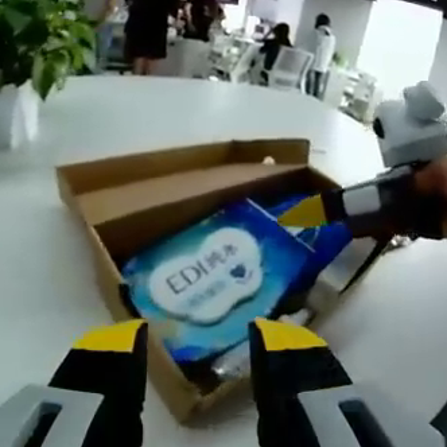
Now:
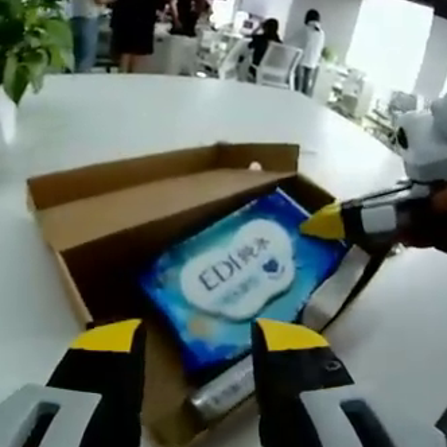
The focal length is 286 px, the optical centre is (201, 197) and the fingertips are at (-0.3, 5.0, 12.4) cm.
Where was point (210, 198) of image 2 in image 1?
[228, 184]
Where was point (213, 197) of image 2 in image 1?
[230, 183]
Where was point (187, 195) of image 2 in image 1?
[204, 184]
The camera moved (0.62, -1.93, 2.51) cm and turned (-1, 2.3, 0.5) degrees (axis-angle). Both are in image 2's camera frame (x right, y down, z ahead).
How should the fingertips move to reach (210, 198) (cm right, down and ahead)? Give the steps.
Same point in image 1: (228, 184)
Lens distortion: small
Corrected for the turn = (228, 184) rotated by (1, -2.3, -0.5) degrees = (216, 179)
Parallax in y = 179 - 198 = -19 px
Pixels from centre = 179 - 197 = -18 px
Depth = (focal length × move down - pixels from centre × move ahead) / parallax = (286 × (-1.93) - (-18) × 2.51) / (-19) = (-551.98 - (-45.18)) / (-19) = -506.8 / (-19) = 26.7 cm
Right of the camera = (x - centre x) × depth / focal length = (210 - 201) × 26.7 / 286 = 0.8 cm
Down from the camera = (y - centre y) × depth / focal length = (198 - 197) × 26.7 / 286 = 0.1 cm
Offset = (right, down, depth) - fingertips = (0.8, 0.1, 26.7) - (-0.3, 5.0, 12.4) = (1.1, -4.9, 14.3) cm
Is that point where the fingertips would close? no
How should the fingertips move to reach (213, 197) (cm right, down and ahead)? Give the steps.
Same point in image 1: (230, 183)
Lens distortion: small
Corrected for the turn = (230, 183) rotated by (1, -2.3, -0.5) degrees = (218, 178)
Parallax in y = 178 - 197 = -19 px
Pixels from centre = 178 - 197 = -19 px
Depth = (focal length × move down - pixels from centre × move ahead) / parallax = (286 × (-1.93) - (-19) × 2.51) / (-19) = (-551.98 - (-47.69)) / (-19) = -504.29 / (-19) = 26.5 cm
Right of the camera = (x - centre x) × depth / focal length = (213 - 201) × 26.5 / 286 = 1.1 cm
Down from the camera = (y - centre y) × depth / focal length = (197 - 197) × 26.5 / 286 = 0.0 cm
Offset = (right, down, depth) - fingertips = (1.1, 0.0, 26.5) - (-0.3, 5.0, 12.4) = (1.4, -5.0, 14.1) cm
Is that point where the fingertips would close? no
